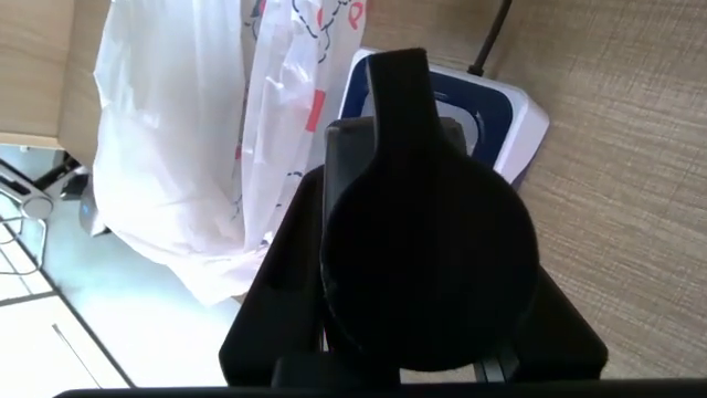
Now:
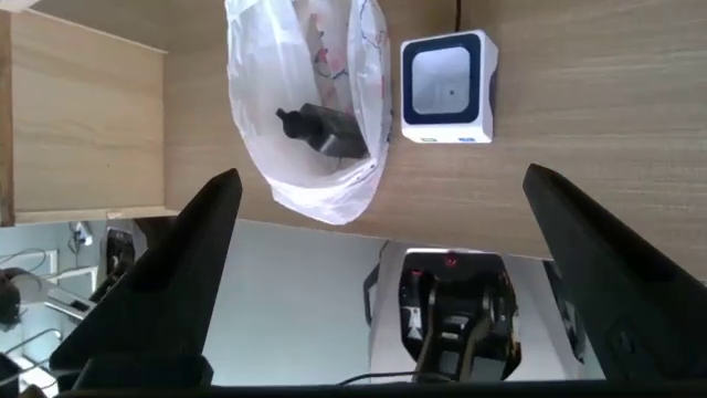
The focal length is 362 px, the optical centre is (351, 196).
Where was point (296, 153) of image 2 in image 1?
[185, 153]
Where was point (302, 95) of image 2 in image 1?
[216, 63]
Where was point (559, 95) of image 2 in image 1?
[637, 271]
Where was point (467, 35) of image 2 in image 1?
[493, 87]
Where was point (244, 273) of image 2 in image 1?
hidden
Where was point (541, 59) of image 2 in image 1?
[634, 179]
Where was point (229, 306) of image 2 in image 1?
hidden
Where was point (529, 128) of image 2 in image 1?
hidden
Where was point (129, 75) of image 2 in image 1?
out of view
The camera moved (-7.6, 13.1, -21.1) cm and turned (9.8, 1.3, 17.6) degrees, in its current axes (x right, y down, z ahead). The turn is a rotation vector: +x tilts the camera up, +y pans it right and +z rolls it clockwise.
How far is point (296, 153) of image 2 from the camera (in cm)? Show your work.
In image 1: (185, 153)
Lens distortion: small
Corrected for the turn = (185, 153) rotated by (-9.8, -1.3, -17.6) degrees = (178, 268)
Parallax in x = 178 - 296 = -118 px
Pixels from centre = 178 - 351 = -173 px
Depth = (focal length · move right - pixels from centre · move ahead) / parallax = (362 · (-7.6) - (-173) · (-21.1)) / (-118) = (-2751.2 - 3650.3) / (-118) = -6401.5 / (-118) = 54.2 cm
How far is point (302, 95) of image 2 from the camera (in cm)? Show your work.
In image 1: (216, 63)
Lens distortion: small
Corrected for the turn = (216, 63) rotated by (-9.8, -1.3, -17.6) degrees = (188, 174)
Parallax in x = 188 - 302 = -114 px
Pixels from centre = 188 - 351 = -163 px
Depth = (focal length · move right - pixels from centre · move ahead) / parallax = (362 · (-7.6) - (-163) · (-21.1)) / (-114) = (-2751.2 - 3439.3) / (-114) = -6190.5 / (-114) = 54.3 cm
